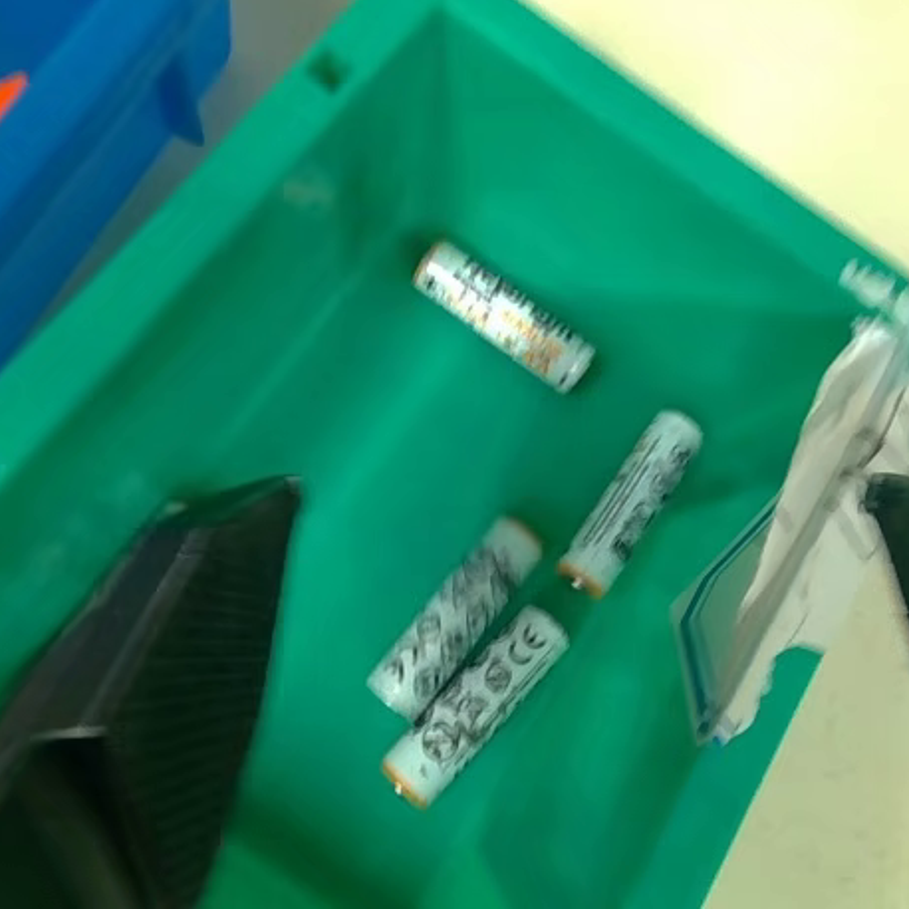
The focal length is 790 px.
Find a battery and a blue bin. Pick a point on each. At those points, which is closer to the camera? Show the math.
Battery: pixel (449, 274), depth ~ 21.1 cm
Blue bin: pixel (120, 40), depth ~ 14.4 cm
Depths: 14.4 < 21.1
Closer: blue bin
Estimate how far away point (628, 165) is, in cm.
16.0
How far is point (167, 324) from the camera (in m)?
0.126
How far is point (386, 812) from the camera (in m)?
0.187
